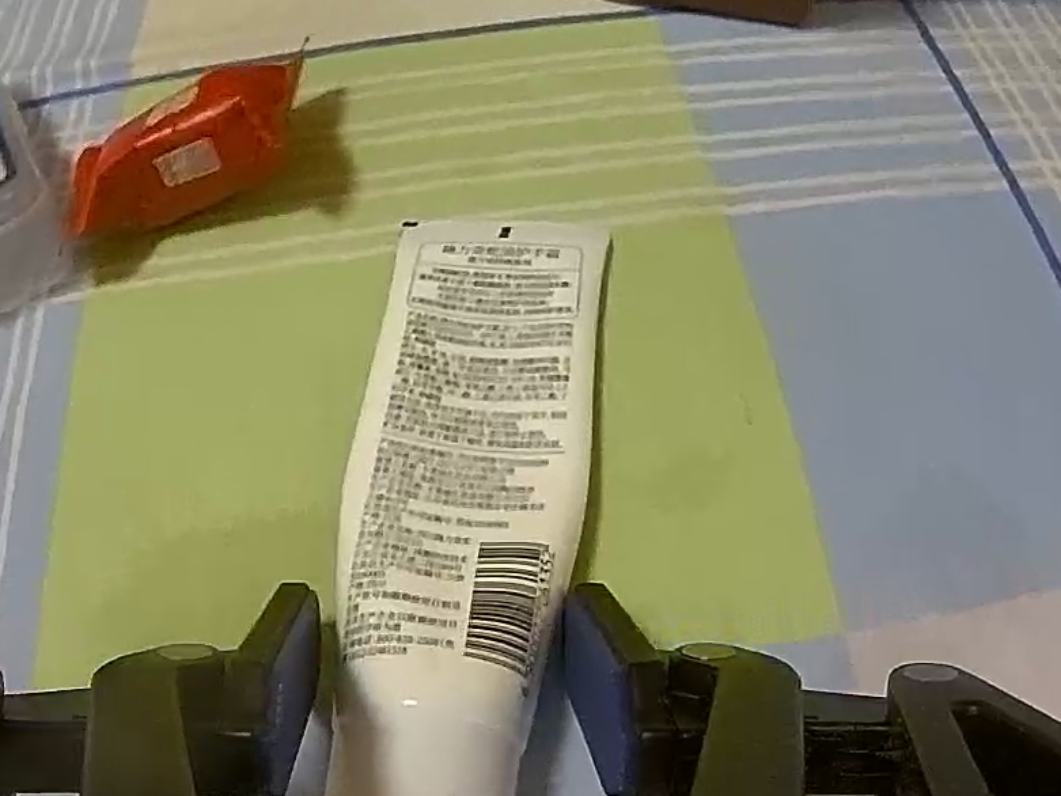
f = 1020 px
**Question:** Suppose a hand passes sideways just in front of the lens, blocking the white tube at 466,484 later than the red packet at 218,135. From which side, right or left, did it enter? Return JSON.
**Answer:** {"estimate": "left"}

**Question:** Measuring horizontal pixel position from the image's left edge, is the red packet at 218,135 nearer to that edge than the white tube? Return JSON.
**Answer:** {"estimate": "yes"}

